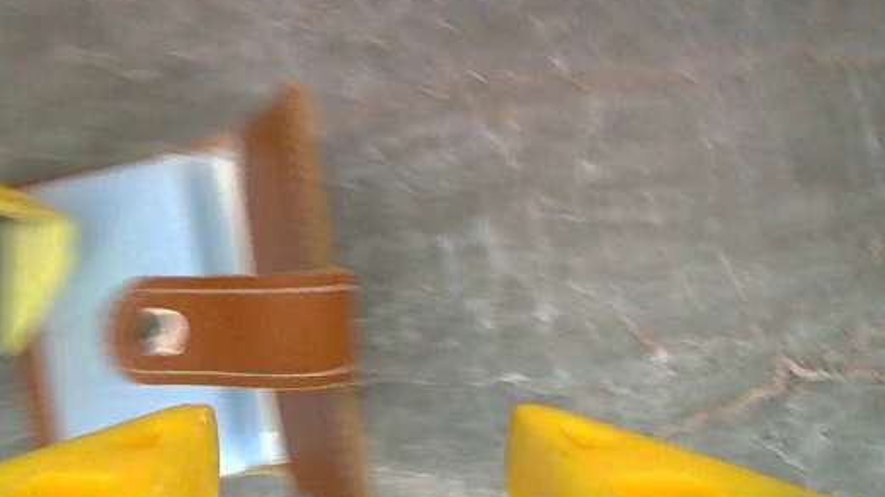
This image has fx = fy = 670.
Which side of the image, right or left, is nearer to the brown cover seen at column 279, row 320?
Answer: Left.
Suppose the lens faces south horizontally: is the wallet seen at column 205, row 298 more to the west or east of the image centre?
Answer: East.
